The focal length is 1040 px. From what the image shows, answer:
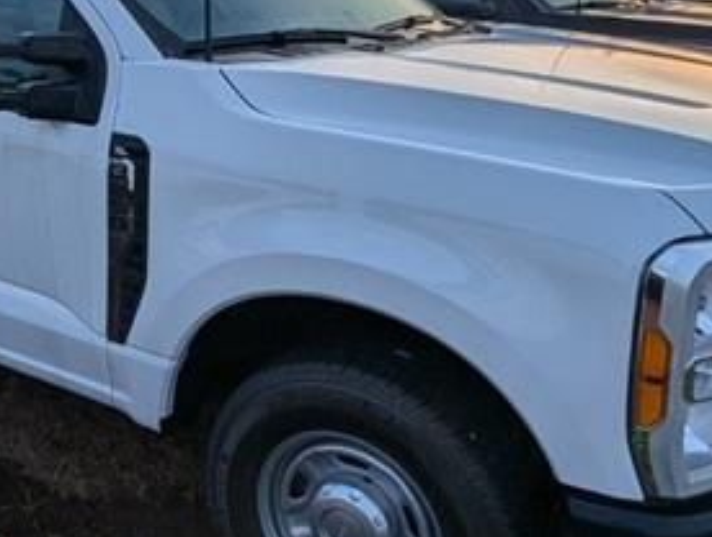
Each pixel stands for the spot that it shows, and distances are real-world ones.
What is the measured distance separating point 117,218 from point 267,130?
0.52m

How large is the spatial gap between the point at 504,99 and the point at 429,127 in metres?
0.21

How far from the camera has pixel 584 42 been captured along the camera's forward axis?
3.50 meters

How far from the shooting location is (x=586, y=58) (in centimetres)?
310

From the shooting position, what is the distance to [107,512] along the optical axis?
10.6 feet

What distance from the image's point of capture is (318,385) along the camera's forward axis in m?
2.41

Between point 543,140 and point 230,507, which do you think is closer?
point 543,140

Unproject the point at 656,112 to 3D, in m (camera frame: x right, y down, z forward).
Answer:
(0.68, -0.36, 2.41)

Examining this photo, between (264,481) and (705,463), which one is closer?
(705,463)

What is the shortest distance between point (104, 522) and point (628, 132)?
1.96 meters

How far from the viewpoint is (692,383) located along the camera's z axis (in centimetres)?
203

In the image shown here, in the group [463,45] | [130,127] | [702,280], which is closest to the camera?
[702,280]

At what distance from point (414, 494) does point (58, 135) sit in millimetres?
1284

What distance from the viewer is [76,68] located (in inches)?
104

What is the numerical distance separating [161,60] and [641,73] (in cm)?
132

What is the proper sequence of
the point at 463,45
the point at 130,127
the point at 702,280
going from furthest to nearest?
the point at 463,45 > the point at 130,127 > the point at 702,280

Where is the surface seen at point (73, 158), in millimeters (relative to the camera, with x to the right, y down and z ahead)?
(-743, -289, 2663)

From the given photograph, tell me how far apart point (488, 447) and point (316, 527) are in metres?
0.55

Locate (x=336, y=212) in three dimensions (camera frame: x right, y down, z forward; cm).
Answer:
(-5, -12, 229)

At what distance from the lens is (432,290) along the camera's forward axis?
2.19 m

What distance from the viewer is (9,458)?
137 inches

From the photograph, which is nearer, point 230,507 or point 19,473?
point 230,507

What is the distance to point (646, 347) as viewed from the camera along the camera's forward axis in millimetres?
1995
